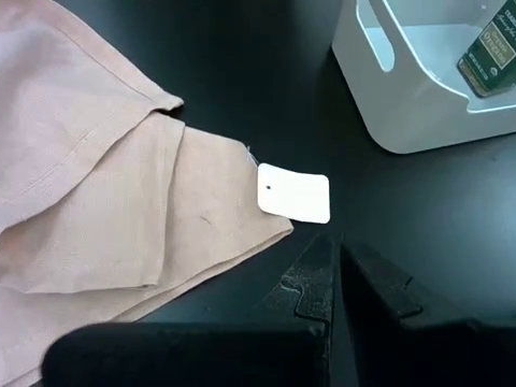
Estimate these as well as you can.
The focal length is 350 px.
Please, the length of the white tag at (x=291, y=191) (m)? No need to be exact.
0.05
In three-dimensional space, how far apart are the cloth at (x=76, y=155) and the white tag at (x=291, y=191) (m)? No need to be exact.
0.12
